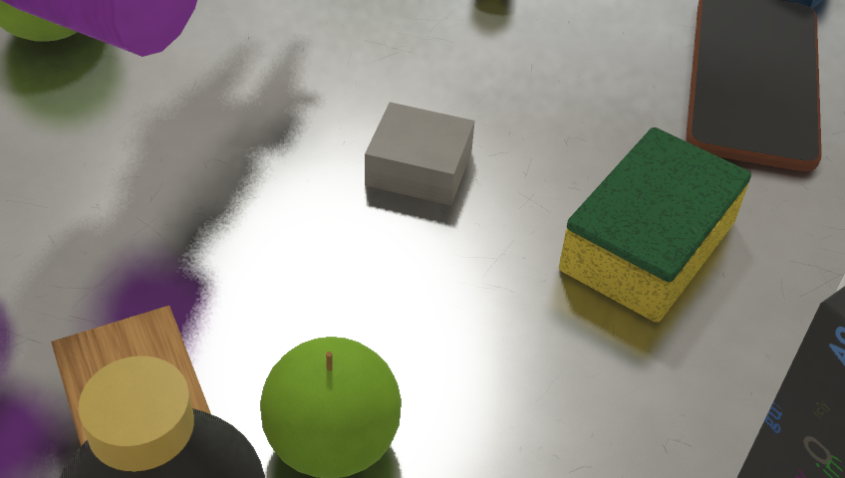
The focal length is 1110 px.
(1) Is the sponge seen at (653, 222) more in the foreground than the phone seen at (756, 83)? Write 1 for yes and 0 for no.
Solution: 1
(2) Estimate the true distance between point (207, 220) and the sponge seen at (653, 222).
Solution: 23.3cm
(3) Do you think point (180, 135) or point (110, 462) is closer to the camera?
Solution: point (110, 462)
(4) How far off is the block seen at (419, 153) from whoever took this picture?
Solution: 60.0cm
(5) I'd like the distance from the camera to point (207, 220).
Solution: 59.3cm
